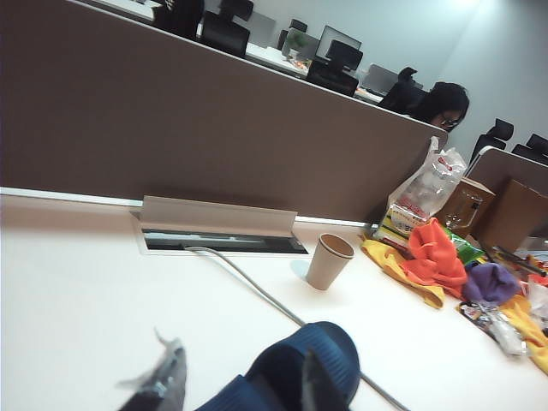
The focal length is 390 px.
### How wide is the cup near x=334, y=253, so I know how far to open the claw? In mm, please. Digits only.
61

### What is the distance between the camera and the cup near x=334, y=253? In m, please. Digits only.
0.754

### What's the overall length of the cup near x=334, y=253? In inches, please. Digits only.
4.4

